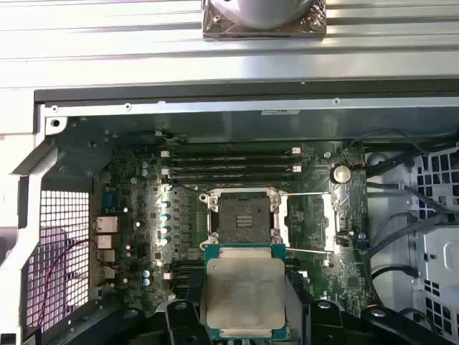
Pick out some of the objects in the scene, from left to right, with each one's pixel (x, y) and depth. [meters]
red wire: [41, 318], 0.215 m
green motherboard: [155, 192], 0.333 m
shiny square metallic base: [245, 287], 0.160 m
silver round metal object: [323, 305], 0.113 m
silver round metal object: [341, 174], 0.325 m
silver round metal object: [376, 313], 0.104 m
black cable: [381, 167], 0.338 m
black cable: [406, 311], 0.304 m
black cable: [409, 216], 0.336 m
black cable: [412, 272], 0.326 m
black cable: [426, 224], 0.255 m
black cable: [431, 203], 0.307 m

